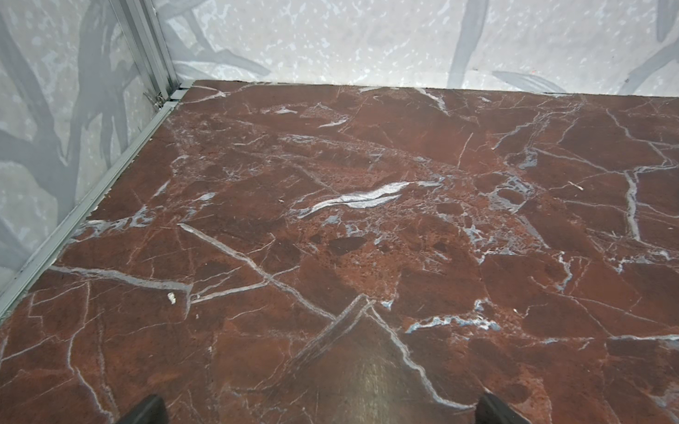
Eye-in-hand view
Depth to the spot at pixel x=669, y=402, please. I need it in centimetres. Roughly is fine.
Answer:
16 centimetres
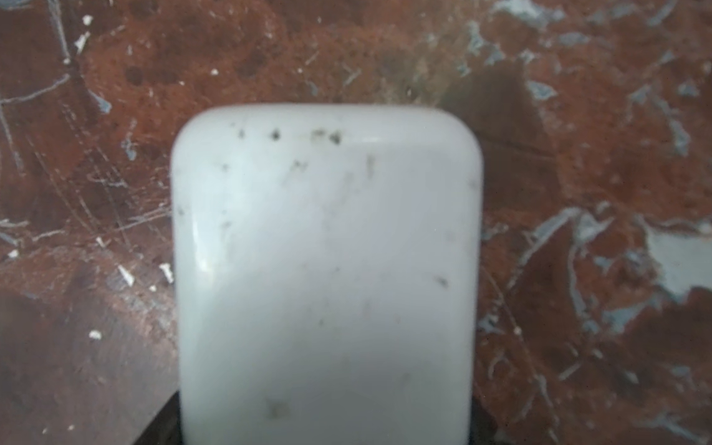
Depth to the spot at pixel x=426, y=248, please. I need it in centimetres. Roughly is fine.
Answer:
7 centimetres
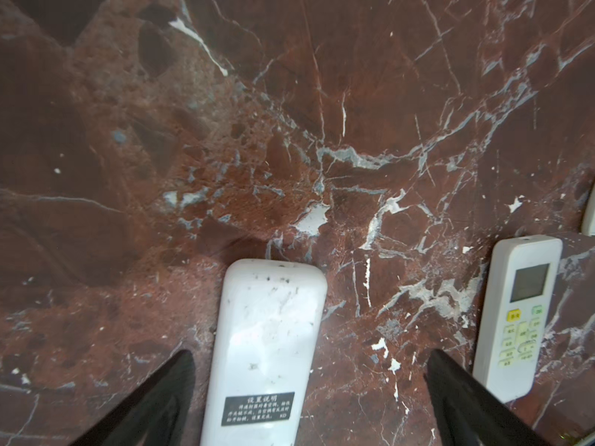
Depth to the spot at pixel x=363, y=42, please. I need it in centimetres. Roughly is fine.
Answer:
13 centimetres
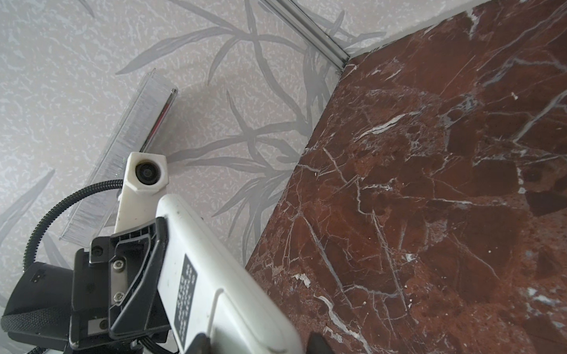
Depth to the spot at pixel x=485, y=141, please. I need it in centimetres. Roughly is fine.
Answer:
33 centimetres
